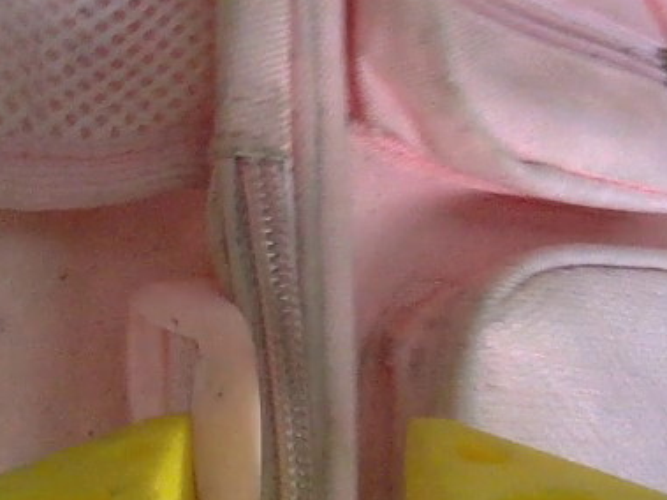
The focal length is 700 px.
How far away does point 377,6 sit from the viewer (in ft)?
0.34

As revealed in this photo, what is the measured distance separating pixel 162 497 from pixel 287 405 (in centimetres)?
2.4

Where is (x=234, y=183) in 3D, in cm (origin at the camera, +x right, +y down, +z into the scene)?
(-1.3, -0.9, 9.1)

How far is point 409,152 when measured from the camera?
11.8 cm

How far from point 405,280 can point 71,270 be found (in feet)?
0.18

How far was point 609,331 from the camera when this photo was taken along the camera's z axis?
140 millimetres

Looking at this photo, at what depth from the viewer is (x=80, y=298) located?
0.360 ft

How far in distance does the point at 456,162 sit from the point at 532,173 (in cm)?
1.4

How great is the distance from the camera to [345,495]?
0.10 metres

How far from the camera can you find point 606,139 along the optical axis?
132 millimetres

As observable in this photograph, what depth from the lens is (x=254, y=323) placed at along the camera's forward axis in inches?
3.58

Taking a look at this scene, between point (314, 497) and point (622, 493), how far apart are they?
0.04m

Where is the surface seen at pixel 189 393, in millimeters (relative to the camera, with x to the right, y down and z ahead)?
(-20, 19, 95)

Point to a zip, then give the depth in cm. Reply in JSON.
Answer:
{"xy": [268, 300], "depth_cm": 9.1}

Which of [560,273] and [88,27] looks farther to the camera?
[560,273]

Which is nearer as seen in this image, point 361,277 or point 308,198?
point 308,198

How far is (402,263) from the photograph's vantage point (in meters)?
0.12
